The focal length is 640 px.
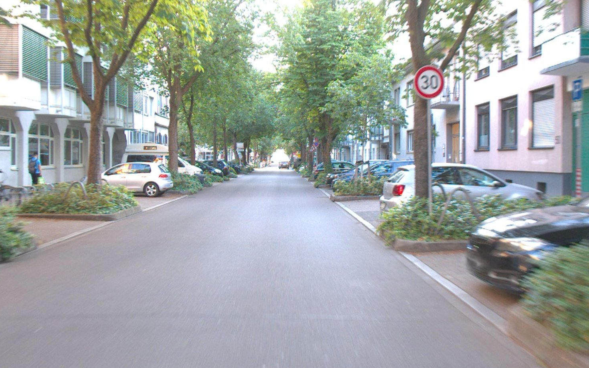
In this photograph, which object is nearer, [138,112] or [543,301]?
[543,301]

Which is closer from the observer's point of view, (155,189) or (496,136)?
(496,136)

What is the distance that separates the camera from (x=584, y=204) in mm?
8096

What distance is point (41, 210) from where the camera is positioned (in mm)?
17352

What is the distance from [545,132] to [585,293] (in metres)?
18.1

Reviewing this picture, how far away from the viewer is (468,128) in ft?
98.5

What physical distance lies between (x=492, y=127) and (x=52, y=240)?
1914 centimetres

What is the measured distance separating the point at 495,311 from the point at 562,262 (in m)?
1.42

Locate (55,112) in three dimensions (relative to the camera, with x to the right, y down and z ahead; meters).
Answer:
(-10.80, -3.09, 29.03)

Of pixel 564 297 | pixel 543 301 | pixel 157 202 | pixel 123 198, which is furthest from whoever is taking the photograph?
pixel 157 202

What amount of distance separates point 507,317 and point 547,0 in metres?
9.73

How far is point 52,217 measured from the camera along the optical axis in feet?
55.8

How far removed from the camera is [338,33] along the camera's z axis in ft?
116

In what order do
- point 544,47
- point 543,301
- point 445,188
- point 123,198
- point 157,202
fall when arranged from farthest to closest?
point 157,202, point 544,47, point 123,198, point 445,188, point 543,301

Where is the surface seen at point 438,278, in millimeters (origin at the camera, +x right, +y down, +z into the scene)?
(1950, 1211, 8764)

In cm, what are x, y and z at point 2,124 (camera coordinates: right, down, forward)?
(-1187, -230, 2609)

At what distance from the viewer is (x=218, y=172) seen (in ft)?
162

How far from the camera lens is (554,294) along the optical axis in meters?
5.64

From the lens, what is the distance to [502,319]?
645cm

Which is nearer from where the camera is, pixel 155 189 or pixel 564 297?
pixel 564 297

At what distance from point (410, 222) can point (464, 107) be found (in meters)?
19.4

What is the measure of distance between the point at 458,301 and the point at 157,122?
51477 millimetres

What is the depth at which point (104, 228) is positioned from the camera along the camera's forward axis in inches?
621
